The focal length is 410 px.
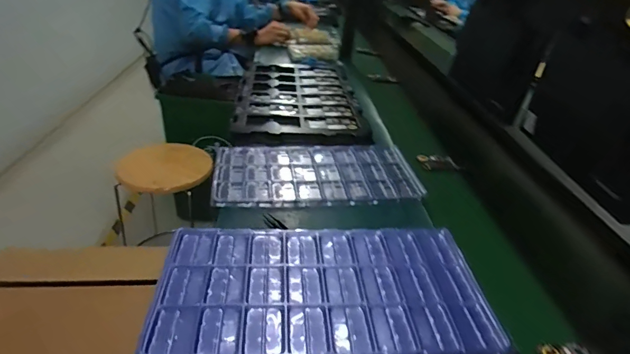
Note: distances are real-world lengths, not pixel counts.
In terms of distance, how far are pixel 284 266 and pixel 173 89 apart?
114.8 centimetres

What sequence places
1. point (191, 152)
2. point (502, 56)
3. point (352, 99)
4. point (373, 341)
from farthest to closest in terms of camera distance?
point (191, 152)
point (352, 99)
point (502, 56)
point (373, 341)

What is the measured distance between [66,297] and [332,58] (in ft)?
3.69

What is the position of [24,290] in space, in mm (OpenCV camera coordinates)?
(-661, 257, 930)

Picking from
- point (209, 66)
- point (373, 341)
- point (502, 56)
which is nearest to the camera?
point (373, 341)

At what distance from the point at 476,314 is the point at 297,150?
0.52 metres

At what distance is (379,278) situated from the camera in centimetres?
52.0

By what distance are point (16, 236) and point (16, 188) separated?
0.19 metres

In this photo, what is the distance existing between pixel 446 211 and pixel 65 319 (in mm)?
952

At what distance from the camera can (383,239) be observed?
58.1 cm

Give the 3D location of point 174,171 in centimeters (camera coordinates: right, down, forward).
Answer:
(-43.7, -1.6, 127.2)

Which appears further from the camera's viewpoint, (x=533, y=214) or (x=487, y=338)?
(x=533, y=214)

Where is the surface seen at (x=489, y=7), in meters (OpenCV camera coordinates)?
(0.448, -0.434, 1.050)

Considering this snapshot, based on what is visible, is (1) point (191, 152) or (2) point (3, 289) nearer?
(2) point (3, 289)

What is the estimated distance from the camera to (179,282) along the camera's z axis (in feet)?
1.61

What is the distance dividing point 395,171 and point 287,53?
922 mm

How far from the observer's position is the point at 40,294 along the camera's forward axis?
0.95 meters

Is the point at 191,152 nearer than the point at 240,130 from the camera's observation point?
No

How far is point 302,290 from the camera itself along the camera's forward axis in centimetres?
49.8

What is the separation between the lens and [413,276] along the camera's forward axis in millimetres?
526

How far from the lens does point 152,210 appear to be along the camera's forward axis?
185.2cm

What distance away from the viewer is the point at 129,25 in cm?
247.7

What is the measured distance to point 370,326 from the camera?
17.95 inches
